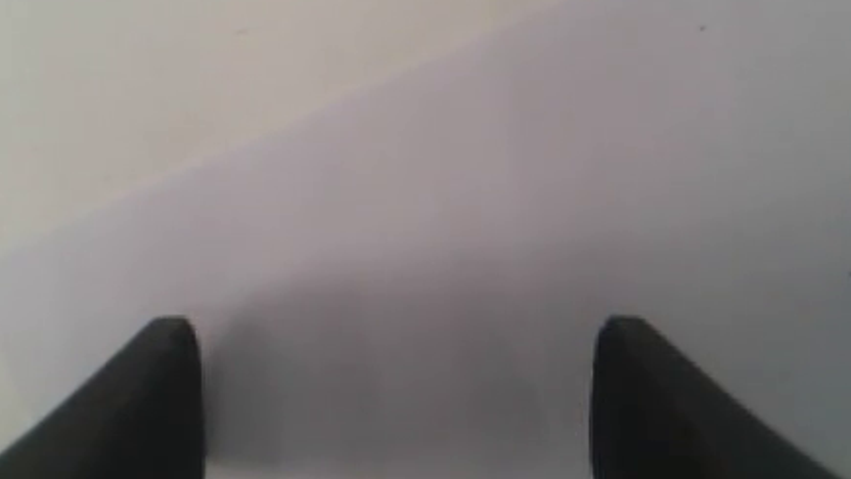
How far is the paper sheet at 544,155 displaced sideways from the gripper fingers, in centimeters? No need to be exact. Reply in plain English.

Best guess: 2 cm right.

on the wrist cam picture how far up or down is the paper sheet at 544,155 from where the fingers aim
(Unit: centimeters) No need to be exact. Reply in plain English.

The paper sheet at 544,155 is 2 cm up.

